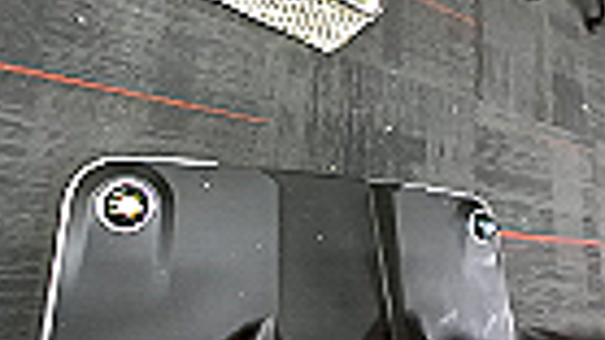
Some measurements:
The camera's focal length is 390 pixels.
Operator: Which object lies further away from the lens, the spot at pixel (437, 150) or the spot at pixel (585, 255)?
Robot: The spot at pixel (585, 255)
Operator: Camera distance of the spot at pixel (180, 76) (inches)? Roughly is fine.
Robot: 29 inches
Operator: Farther one, the spot at pixel (450, 137) or the spot at pixel (23, 276)?
Robot: The spot at pixel (450, 137)
Operator: Camera-to-spot at pixel (280, 255) range (inches)? Roughly is fine.
Robot: 20 inches
Operator: Can you tell how far the spot at pixel (306, 268) is from the camera (inches)? Roughly is fine.
Robot: 21 inches
Operator: Could you work out the distance between the spot at pixel (280, 255) and the spot at pixel (585, 255) (inches)? Roughly is fine.
Robot: 49 inches
